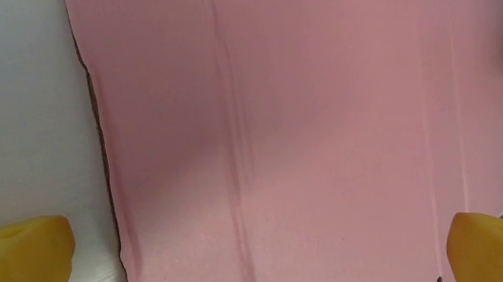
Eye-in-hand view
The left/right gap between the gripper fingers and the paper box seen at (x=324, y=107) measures 1.1 inches to the right.
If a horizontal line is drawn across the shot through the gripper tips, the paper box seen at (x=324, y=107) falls above it.
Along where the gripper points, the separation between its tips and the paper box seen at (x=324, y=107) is 2.6 inches.
